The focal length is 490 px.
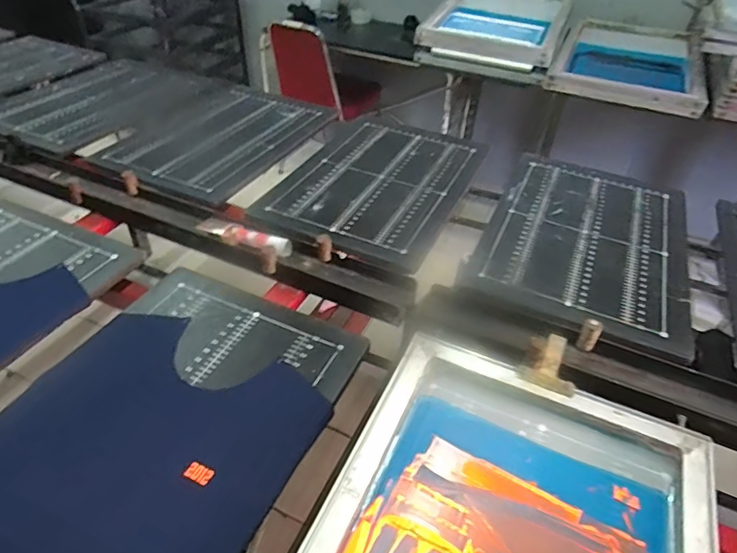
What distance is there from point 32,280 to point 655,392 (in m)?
1.040

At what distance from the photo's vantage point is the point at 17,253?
0.901 meters

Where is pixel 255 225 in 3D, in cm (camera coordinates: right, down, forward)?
(-23.3, -10.6, 101.2)

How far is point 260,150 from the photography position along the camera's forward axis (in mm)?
1255

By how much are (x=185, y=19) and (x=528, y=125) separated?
68.49 inches

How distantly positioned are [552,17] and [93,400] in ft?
6.248

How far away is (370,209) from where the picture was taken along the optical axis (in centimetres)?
106.4

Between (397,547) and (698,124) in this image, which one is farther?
(698,124)

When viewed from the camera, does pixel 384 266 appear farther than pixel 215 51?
No

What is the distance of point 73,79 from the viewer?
150.1 centimetres

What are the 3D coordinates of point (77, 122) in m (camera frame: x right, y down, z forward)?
(-0.750, -0.395, 1.263)

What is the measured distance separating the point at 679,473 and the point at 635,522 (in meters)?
0.088

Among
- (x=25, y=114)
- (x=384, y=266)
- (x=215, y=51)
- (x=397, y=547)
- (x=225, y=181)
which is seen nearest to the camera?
(x=397, y=547)

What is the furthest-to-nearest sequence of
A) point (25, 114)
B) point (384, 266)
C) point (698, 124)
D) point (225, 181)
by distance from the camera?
point (698, 124), point (25, 114), point (225, 181), point (384, 266)

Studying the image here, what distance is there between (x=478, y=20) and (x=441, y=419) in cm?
153.2

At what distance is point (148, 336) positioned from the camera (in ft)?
2.510

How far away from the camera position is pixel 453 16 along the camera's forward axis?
1720 millimetres

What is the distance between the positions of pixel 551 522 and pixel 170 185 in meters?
0.956

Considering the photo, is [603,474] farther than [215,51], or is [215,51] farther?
[215,51]

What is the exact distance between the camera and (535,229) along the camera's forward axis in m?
1.018

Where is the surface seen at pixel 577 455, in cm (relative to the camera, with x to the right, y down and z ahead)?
(27.7, 23.7, 64.8)

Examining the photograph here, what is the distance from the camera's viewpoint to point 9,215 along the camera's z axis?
96.8cm

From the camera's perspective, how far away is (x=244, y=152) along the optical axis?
4.080ft
